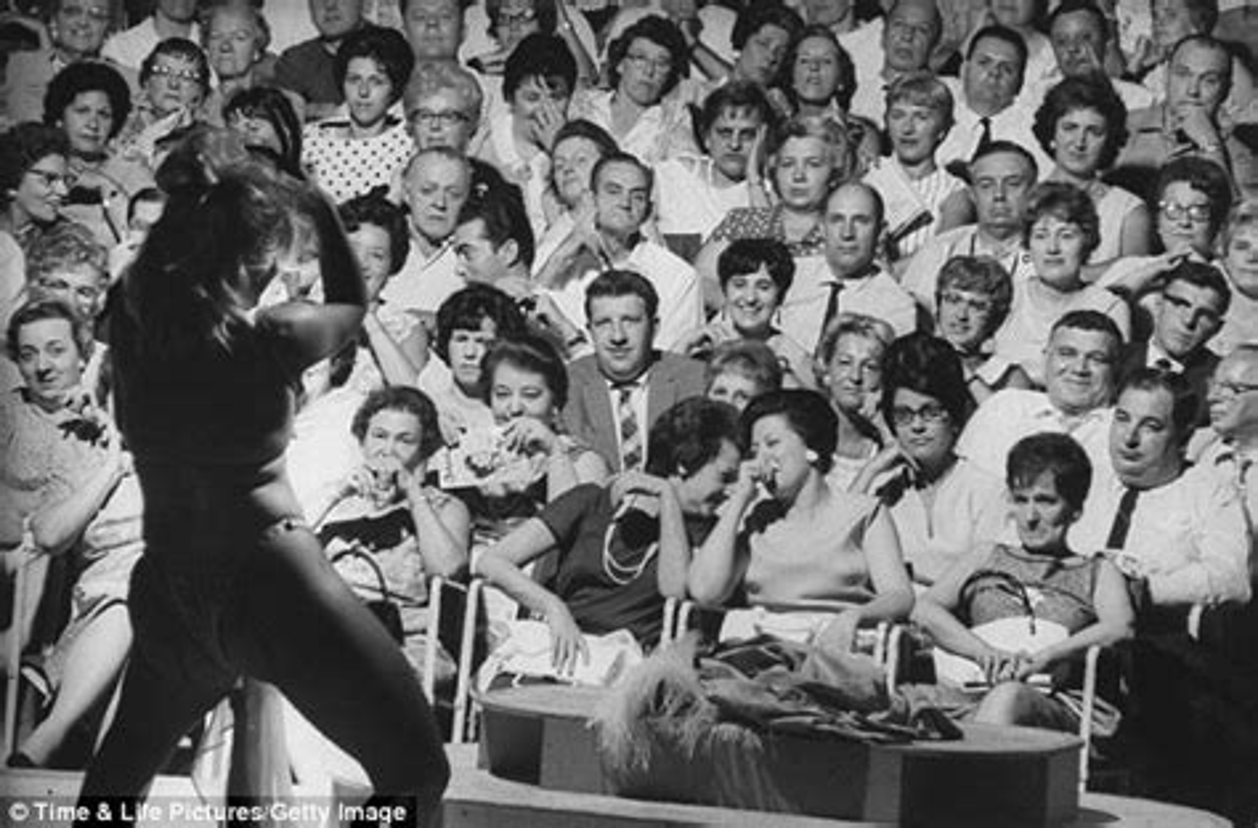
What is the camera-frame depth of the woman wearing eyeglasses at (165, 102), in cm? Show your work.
Opposite edges: (192, 41), (140, 160)
Actual size across the view ≈ 33.5 cm
Size in the image = sqrt((192 - 140)^2 + (160 - 41)^2) = 130 px
Focal length ≈ 5220 px
Distance = focal length * actual size / size in the image = 5220 * 33.5 / 130 = 1345.2 cm
